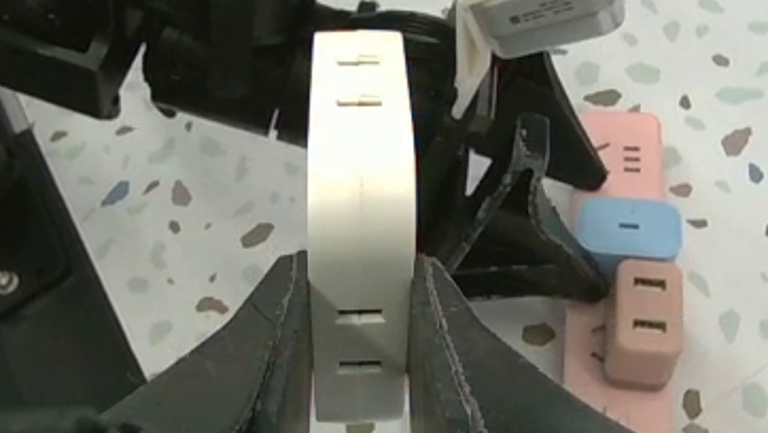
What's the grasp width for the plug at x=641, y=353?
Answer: roughly 2.9 cm
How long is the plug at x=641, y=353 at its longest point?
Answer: About 5.3 cm, I think.
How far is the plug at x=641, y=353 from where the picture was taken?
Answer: The camera is 33.2 cm from the plug at x=641, y=353.
